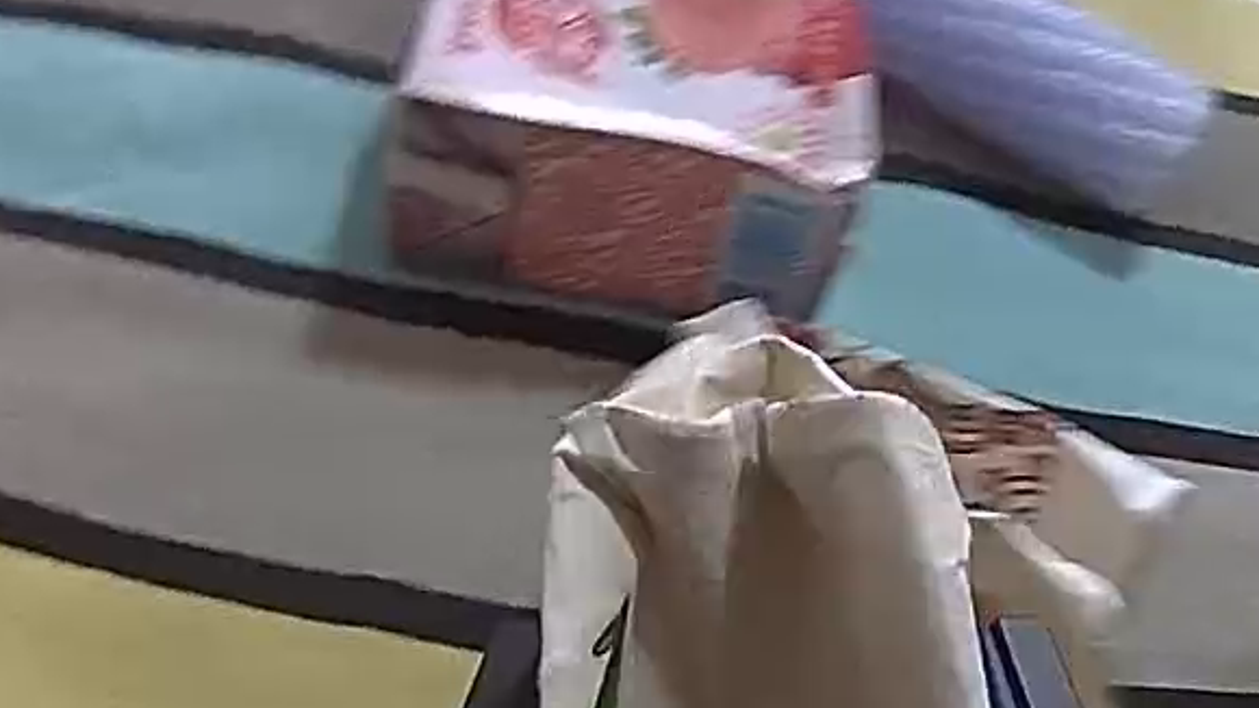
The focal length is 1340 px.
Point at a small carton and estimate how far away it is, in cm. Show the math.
Position in the image: (643, 124)
Edges: (399, 75), (874, 170)
Span in pixels = sqrt((874 - 399)^2 + (170 - 75)^2) = 484 px
True span ≈ 7.1 cm
Depth = focal length * true span / span in pixels = 1340 * 7.1 / 484 = 19.7 cm
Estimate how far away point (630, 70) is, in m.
0.200
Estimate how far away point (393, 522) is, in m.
0.178
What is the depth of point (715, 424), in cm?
10.7
